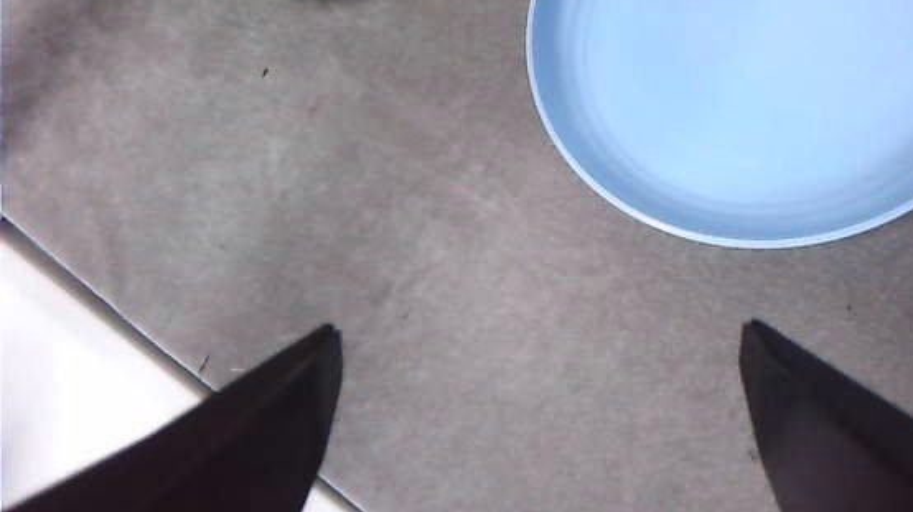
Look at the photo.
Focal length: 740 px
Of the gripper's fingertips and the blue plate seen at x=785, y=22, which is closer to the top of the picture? the blue plate seen at x=785, y=22
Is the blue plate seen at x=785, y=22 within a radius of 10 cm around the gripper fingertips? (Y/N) N
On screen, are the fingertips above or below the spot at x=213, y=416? above
